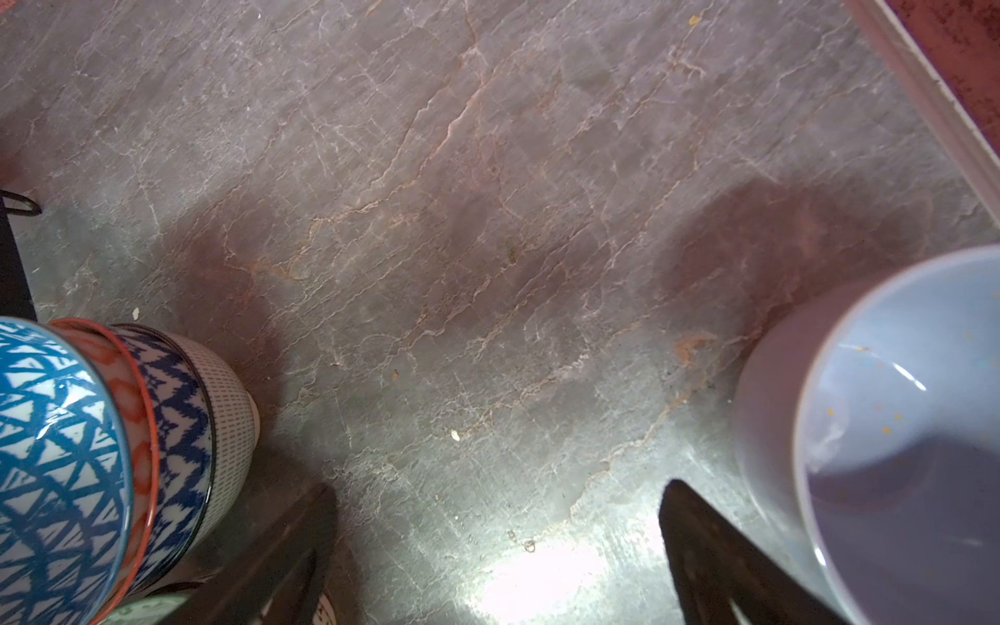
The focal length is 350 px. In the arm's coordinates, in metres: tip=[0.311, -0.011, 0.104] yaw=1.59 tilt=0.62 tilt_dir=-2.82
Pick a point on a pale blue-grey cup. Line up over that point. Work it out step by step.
Pale blue-grey cup: at (891, 433)
Where the gripper would land: (528, 427)
Error right in the image ≈ 0.156 m
Error up in the image ≈ 0.003 m
Image right, in the arm's axes = (cos(yaw), sin(yaw)) = (cos(1.59), sin(1.59)) = (-0.019, 1.000)
Image up, in the arm's axes = (-sin(yaw), cos(yaw)) = (-1.000, -0.019)
Move = error right · image right + error up · image up = 0.156 · (-0.019, 1.000) + 0.003 · (-1.000, -0.019) = (-0.006, 0.156) m
Goal = tip + move = (0.311, -0.011) + (-0.006, 0.156) = (0.305, 0.145) m
Distance to move = √((-0.006)² + 0.156²) = 0.156 m
Already lined up (within 0.02 m)? 0.156 ≥ 0.02, so no
